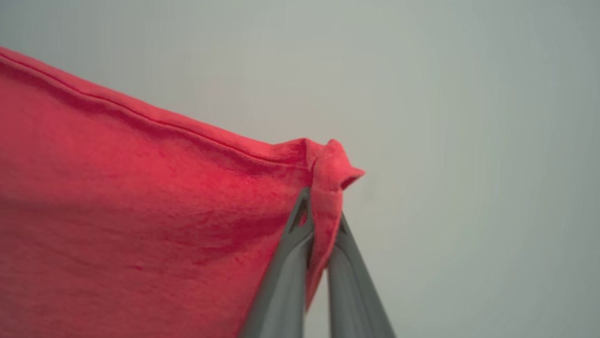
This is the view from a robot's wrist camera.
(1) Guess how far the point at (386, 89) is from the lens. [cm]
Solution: 26.6cm
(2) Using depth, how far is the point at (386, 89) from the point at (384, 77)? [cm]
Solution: 1.3cm
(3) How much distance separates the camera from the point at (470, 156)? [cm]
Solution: 26.8cm
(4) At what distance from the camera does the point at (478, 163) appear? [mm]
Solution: 268mm
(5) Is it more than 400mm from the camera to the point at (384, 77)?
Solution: No
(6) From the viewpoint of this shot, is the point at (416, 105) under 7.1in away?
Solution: No
